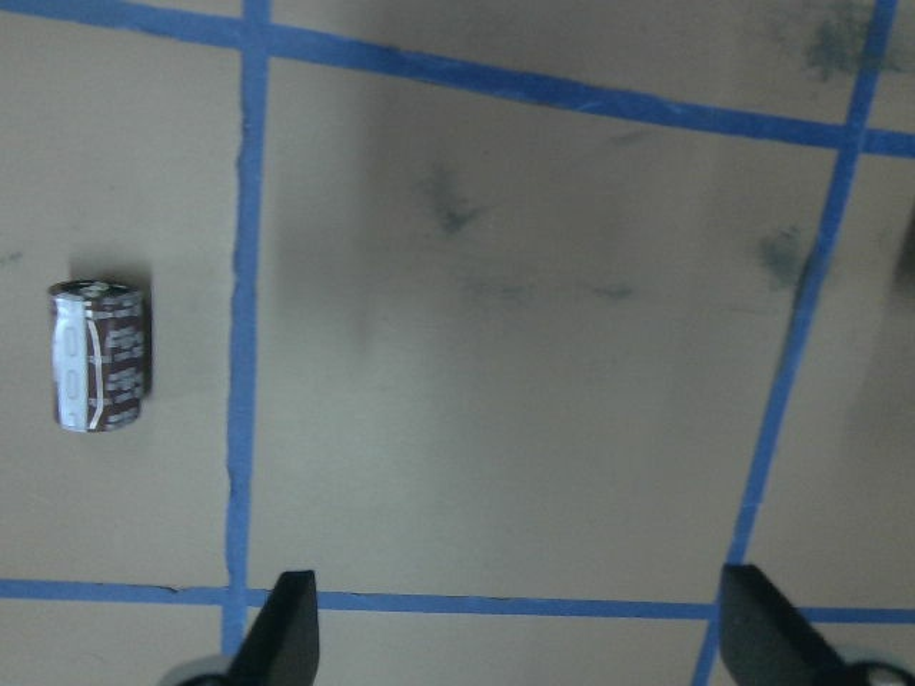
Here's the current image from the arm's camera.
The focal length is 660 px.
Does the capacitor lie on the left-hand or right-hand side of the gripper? left
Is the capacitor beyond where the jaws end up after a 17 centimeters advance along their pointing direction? no
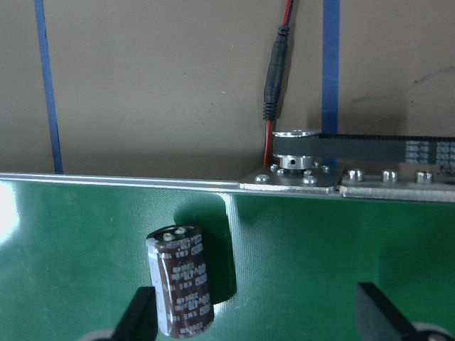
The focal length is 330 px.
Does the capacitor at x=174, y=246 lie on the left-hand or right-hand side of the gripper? left
